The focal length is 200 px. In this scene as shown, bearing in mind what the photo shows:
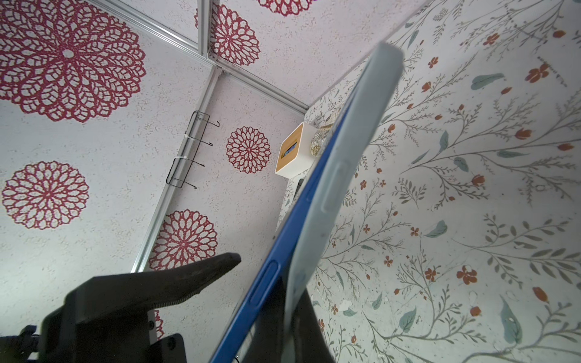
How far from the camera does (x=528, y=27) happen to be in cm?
22.2

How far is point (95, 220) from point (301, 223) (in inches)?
29.88

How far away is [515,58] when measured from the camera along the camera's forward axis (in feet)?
0.732

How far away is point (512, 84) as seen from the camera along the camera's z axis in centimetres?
21.8

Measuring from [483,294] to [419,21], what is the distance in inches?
16.89

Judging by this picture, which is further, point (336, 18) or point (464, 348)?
point (336, 18)

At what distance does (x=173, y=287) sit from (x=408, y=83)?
42.2 centimetres

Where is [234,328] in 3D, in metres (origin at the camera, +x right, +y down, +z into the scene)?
(-0.019, 0.049, 0.070)

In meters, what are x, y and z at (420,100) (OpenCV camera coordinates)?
(0.208, -0.113, 0.321)

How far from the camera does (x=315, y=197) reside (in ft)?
0.222

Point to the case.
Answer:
[352,150]

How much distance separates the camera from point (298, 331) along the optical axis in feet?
0.217

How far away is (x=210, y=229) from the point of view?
2.273ft

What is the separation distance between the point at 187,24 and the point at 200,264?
0.771 meters

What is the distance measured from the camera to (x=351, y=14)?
0.480 metres

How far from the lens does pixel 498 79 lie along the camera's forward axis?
0.231 m

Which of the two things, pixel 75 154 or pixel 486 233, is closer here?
pixel 486 233

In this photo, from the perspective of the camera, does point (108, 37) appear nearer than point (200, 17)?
No
